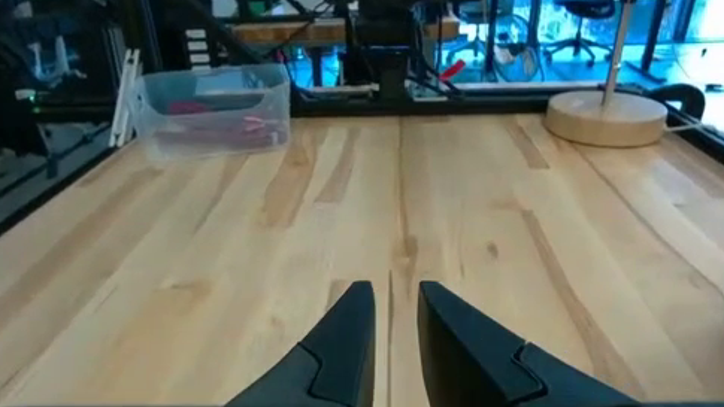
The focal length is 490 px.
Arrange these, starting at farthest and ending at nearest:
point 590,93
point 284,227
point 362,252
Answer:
point 590,93
point 284,227
point 362,252

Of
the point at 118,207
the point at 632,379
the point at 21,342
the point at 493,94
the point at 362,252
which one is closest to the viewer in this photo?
the point at 632,379

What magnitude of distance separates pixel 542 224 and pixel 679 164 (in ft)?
0.73

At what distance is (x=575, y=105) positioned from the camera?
25.38 inches

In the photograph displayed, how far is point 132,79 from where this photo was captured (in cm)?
70.2

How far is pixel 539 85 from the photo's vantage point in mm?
812

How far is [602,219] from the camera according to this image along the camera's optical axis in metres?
0.44

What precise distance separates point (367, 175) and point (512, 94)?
33.2 centimetres

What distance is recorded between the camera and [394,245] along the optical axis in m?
0.41

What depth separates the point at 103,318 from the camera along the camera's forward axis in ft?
1.12

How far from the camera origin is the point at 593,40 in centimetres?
389.9

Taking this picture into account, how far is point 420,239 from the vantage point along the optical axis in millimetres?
423

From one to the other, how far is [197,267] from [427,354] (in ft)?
1.10

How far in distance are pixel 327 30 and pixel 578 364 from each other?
156.6cm

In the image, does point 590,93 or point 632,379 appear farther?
point 590,93

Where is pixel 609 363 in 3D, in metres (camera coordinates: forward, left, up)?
(0.288, -0.149, -0.096)

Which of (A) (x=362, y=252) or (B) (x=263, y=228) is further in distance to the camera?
(B) (x=263, y=228)

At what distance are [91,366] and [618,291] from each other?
0.36m

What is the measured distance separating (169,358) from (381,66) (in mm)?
534

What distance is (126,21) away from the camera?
697 millimetres

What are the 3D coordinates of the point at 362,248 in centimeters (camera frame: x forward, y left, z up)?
(41.1, 0.0, -3.8)

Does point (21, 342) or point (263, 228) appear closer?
point (21, 342)

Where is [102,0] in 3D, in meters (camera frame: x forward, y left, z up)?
(0.814, 0.432, 0.337)
